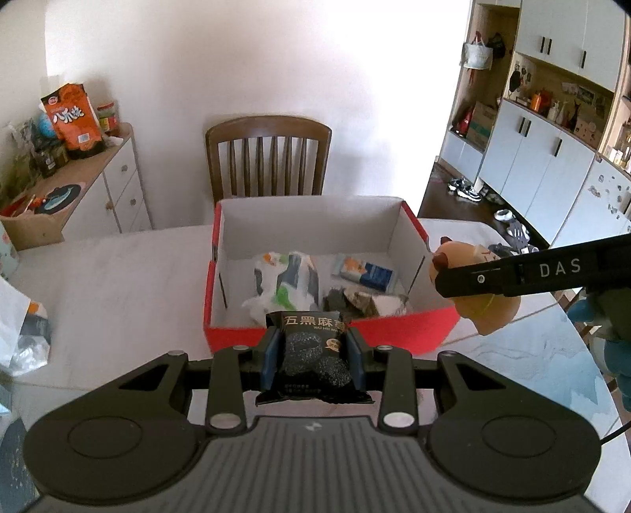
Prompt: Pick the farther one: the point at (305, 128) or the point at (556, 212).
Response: the point at (556, 212)

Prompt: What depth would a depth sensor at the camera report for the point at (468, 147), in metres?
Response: 2.28 m

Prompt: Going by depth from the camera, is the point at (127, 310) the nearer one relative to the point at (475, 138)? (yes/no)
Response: yes

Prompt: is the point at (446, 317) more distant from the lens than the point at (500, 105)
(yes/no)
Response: no

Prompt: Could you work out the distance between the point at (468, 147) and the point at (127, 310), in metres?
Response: 2.73 m

